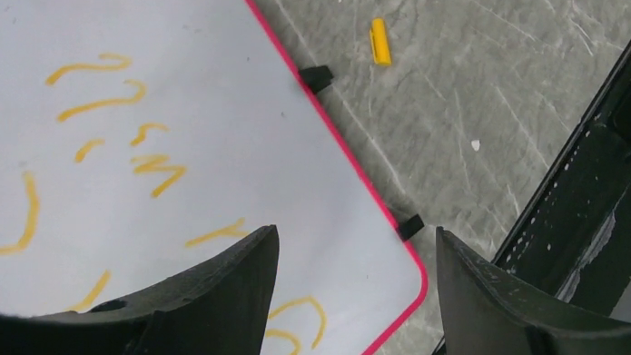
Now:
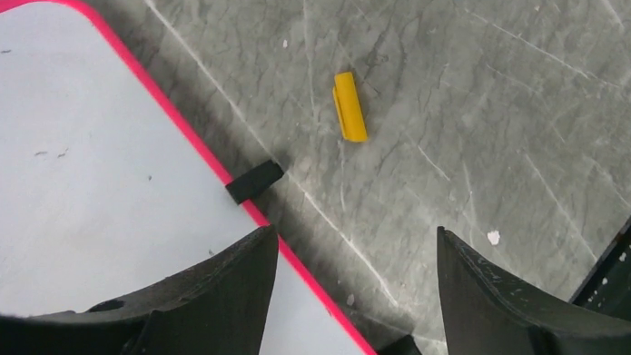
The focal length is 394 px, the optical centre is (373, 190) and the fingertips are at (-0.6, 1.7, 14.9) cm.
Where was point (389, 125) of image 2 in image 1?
[405, 58]
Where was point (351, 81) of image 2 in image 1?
[382, 24]
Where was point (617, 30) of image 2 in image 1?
[551, 13]
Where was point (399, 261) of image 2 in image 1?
[408, 157]
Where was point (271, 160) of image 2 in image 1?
[327, 67]
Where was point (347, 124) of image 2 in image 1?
[378, 51]
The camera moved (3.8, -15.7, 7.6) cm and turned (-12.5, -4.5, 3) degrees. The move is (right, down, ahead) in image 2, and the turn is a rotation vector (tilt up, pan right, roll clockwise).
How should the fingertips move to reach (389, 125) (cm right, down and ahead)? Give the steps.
In image 1: (405, 58)
Lens distortion: small
Without the rotation = (405, 58) rotated by (12.5, 4.5, -3) degrees = (431, -51)
Disparity in y = -51 - 125 = -176 px
Pixels from centre = -51 - 190 = -241 px
Depth = (focal length * move down - pixels from centre * move ahead) / disparity = (394 * (-15.7) - (-241) * 7.6) / (-176) = (-6185.8 - (-1831.6)) / (-176) = -4354.2 / (-176) = 24.7 cm
Right of the camera = (x - centre x) * depth / focal length = (389 - 373) * 24.7 / 394 = 1.0 cm
Down from the camera = (y - centre y) * depth / focal length = (125 - 190) * 24.7 / 394 = -4.1 cm
Offset = (right, down, depth) - fingertips = (1.0, -4.1, 24.7) - (-0.6, 1.7, 14.9) = (1.6, -5.8, 9.8) cm
Between the fingers? no
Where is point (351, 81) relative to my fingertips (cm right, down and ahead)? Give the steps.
In image 1: (382, 24)
Lens distortion: small
Without the rotation = (382, 24) rotated by (12.5, 4.5, -3) degrees = (404, -92)
Disparity in y = -92 - 81 = -173 px
Pixels from centre = -92 - 190 = -282 px
Depth = (focal length * move down - pixels from centre * move ahead) / disparity = (394 * (-15.7) - (-282) * 7.6) / (-173) = (-6185.8 - (-2143.2)) / (-173) = -4042.6 / (-173) = 23.4 cm
Right of the camera = (x - centre x) * depth / focal length = (351 - 373) * 23.4 / 394 = -1.3 cm
Down from the camera = (y - centre y) * depth / focal length = (81 - 190) * 23.4 / 394 = -6.5 cm
Offset = (right, down, depth) - fingertips = (-1.3, -6.5, 23.4) - (-0.6, 1.7, 14.9) = (-0.7, -8.2, 8.5) cm
Between the fingers? no
